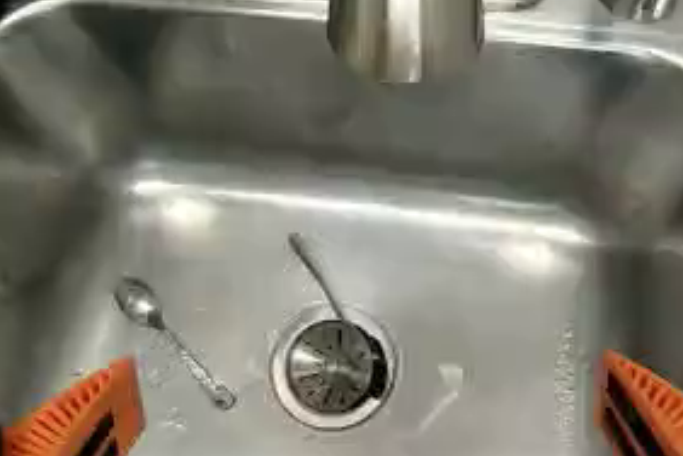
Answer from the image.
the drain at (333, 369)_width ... 110 mm.
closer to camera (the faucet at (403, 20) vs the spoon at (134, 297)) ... The faucet.
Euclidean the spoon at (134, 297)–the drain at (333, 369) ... 198 mm.
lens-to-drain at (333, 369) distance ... 536 mm.
